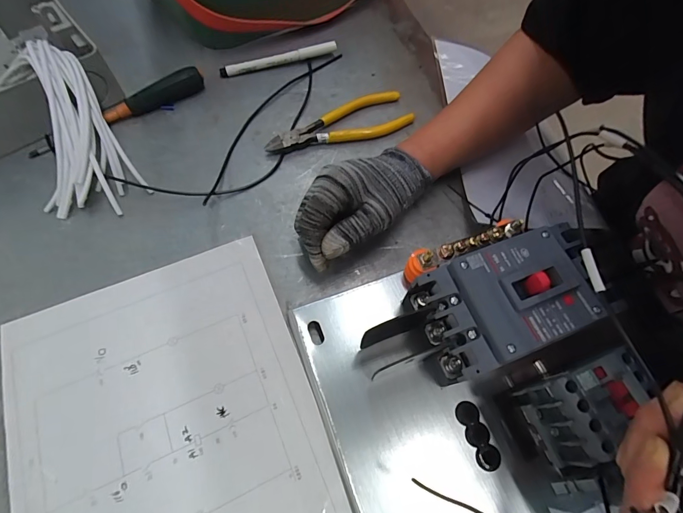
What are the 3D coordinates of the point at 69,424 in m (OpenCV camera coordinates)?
(-0.199, 0.122, 0.275)

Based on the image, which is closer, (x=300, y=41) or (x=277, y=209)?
(x=277, y=209)

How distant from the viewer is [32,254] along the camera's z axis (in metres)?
0.331

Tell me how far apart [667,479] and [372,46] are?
498 mm

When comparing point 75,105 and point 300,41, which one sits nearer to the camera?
point 75,105

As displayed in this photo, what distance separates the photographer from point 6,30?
1.452ft

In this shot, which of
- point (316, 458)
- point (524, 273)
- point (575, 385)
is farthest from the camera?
point (316, 458)

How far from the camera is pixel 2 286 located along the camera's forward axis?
1.046ft

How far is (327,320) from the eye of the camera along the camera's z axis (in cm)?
29.9

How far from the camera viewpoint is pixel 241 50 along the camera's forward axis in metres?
0.452

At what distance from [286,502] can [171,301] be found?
7.11 inches

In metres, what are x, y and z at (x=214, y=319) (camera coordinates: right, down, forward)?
(-0.106, 0.053, 0.310)

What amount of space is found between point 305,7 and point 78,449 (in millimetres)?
543

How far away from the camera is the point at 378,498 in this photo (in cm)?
25.0

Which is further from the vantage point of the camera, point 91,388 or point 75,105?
point 75,105

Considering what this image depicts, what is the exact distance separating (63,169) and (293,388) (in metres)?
0.287

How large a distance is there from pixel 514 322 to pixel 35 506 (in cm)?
34.2

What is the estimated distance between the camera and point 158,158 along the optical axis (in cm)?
38.2

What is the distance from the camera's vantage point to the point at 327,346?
0.952ft

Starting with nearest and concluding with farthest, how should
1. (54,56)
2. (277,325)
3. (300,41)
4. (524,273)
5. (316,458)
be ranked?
(524,273)
(316,458)
(277,325)
(54,56)
(300,41)

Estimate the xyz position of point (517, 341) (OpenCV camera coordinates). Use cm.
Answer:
(11.1, 5.3, 22.8)

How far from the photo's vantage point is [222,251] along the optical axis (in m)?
0.338

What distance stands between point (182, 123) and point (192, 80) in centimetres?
5.2
